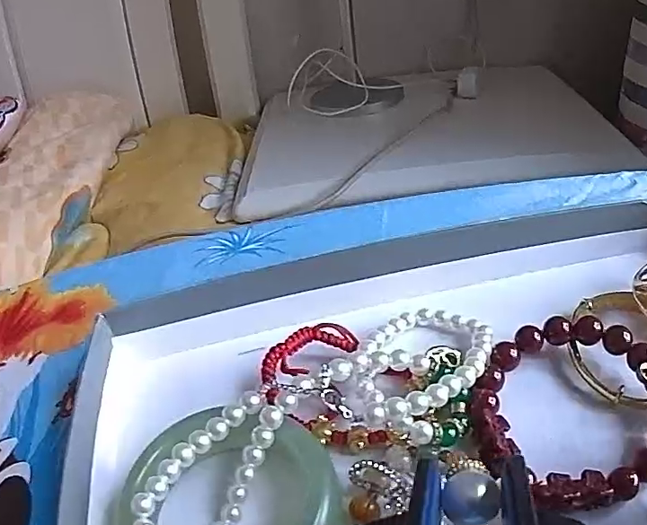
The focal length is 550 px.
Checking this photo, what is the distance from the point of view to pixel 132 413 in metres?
0.215

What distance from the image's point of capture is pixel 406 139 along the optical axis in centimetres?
71.2

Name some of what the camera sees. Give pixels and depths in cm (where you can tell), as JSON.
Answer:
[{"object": "dark red bead bracelet", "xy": [563, 478]}, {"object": "white floor", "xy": [158, 385], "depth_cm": 22.6}, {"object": "white nightstand", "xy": [420, 145], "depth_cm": 69.2}, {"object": "grey pearl earring", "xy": [471, 497], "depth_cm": 11.0}, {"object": "white pearl necklace", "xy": [383, 369]}]

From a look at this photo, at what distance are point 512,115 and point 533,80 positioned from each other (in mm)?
177

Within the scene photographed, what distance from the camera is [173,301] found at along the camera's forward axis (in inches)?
9.23

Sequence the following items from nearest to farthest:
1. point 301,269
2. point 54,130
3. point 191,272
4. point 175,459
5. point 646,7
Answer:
point 175,459 < point 301,269 < point 191,272 < point 646,7 < point 54,130

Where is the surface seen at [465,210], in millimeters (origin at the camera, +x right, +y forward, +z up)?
(77, 297, 29)

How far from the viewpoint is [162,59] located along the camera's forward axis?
900mm

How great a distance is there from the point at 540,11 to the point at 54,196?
835 millimetres

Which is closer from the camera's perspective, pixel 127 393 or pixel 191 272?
pixel 127 393

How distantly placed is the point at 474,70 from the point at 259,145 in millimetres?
342

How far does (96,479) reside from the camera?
183mm

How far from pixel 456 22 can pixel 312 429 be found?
2.897 ft

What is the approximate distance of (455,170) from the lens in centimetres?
63.7

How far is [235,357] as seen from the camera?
0.759 feet

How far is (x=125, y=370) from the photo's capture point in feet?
0.752

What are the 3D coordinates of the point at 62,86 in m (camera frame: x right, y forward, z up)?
(-0.493, 0.904, 0.326)

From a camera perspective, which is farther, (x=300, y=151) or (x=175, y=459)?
(x=300, y=151)
